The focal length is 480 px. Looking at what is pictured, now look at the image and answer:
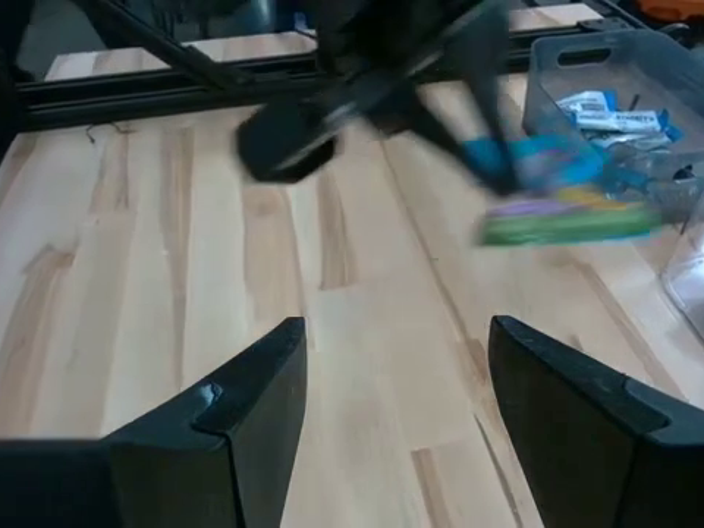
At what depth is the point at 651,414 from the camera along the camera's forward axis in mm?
63

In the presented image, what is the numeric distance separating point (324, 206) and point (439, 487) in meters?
0.245

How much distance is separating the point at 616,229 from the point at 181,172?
1.277 ft

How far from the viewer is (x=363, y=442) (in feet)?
0.916

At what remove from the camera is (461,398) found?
0.295 metres

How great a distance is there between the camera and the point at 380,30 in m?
0.196

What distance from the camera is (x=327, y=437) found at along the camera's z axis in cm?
28.2

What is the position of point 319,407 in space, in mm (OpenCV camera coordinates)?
(-20, 88, 295)

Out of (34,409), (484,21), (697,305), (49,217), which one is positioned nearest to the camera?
(484,21)

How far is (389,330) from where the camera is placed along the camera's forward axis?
1.084 feet

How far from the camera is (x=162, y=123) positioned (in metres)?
0.517

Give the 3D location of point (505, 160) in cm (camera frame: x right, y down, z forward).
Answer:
(6.5, -4.4, 20.1)

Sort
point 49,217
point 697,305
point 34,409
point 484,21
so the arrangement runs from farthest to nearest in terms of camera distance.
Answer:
point 49,217
point 697,305
point 34,409
point 484,21

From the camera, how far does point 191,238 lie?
39.7cm

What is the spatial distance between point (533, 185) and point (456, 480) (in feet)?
0.544

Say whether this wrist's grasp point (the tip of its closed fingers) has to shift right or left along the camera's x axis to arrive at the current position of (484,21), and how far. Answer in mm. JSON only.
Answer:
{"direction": "right", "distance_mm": 38}

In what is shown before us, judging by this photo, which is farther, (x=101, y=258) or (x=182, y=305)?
(x=101, y=258)

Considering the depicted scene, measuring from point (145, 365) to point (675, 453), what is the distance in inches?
12.57

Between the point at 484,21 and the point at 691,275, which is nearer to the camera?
the point at 484,21

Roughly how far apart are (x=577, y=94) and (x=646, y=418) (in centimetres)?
50.3

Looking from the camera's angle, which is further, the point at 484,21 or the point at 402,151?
the point at 402,151

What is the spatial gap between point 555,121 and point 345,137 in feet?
0.658

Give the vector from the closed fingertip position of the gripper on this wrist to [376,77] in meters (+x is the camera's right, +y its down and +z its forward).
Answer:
(-0.004, -0.095, 0.088)

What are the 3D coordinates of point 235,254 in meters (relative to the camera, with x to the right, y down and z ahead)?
(-0.093, -0.008, 0.384)

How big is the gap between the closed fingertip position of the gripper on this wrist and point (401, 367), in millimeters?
209

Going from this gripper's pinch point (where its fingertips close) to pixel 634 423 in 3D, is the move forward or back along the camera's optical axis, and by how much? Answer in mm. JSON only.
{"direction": "back", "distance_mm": 48}

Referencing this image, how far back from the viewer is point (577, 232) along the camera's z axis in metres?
0.185
